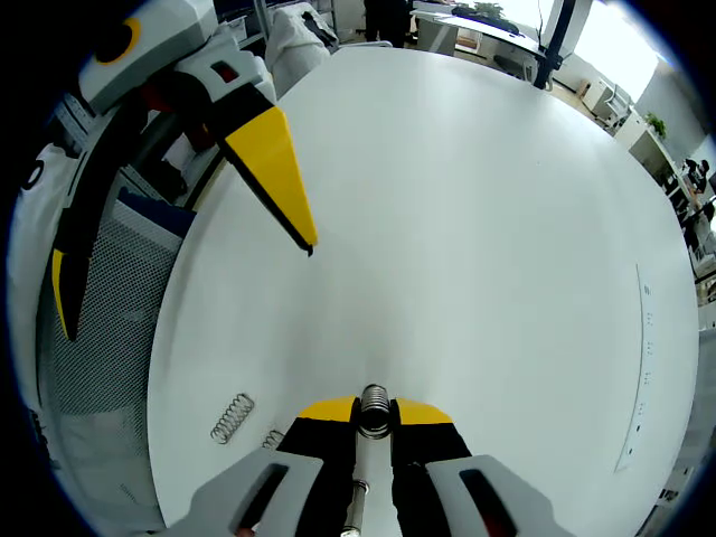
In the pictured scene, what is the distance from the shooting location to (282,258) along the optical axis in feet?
0.60

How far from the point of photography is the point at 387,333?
0.542 ft

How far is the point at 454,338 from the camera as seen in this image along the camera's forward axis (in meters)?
0.16

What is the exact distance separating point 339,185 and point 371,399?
0.18 m

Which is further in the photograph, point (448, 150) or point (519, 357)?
point (448, 150)

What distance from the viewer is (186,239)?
0.19 meters

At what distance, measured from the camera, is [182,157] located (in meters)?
0.96

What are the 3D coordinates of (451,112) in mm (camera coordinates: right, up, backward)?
(109, 231, -238)

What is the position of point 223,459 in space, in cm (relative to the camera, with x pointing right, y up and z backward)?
(-12.5, -14.8, -13.5)

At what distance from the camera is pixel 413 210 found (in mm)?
192

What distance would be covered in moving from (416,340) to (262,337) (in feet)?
0.38

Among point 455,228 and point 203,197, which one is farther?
point 203,197

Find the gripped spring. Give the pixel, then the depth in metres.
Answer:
[374, 408], 0.097 metres

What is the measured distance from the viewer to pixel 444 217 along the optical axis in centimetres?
19.1

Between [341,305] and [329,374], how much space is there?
0.164ft

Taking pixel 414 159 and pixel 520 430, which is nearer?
pixel 520 430

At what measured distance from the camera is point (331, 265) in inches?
7.10

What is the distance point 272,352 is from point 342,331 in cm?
5.6
